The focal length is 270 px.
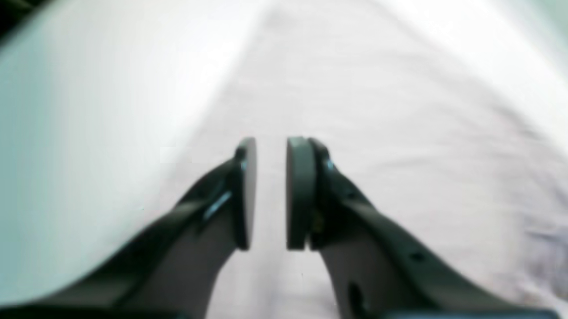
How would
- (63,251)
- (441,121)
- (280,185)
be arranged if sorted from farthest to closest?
(441,121) > (280,185) > (63,251)

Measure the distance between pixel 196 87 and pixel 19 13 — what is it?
0.528 feet

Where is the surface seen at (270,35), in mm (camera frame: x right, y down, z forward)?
(-16, -144, 316)

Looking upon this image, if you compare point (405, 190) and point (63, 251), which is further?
point (405, 190)

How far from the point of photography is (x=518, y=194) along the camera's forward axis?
400 mm

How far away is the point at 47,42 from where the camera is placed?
9.14 inches

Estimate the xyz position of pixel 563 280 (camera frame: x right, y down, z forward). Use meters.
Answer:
(0.411, 0.178, 0.391)

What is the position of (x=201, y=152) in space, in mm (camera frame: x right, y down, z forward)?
(-79, -6, 255)

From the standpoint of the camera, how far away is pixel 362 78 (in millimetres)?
349

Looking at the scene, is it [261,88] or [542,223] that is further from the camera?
[542,223]

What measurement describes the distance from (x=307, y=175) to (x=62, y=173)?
8.66 inches

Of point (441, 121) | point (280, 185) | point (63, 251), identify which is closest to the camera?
point (63, 251)

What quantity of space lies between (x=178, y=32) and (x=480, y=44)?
47.7cm

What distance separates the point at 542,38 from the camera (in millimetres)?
532

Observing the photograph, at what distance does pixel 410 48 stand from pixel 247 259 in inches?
14.46

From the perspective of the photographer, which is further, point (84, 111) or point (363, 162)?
point (363, 162)

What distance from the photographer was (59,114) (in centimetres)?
22.1

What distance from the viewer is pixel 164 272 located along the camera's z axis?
0.191 feet

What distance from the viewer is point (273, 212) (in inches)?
10.46

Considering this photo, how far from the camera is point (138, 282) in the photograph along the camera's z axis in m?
0.051

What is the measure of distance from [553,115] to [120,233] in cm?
68.2

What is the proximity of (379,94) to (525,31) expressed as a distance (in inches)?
15.72

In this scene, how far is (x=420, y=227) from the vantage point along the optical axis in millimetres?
322
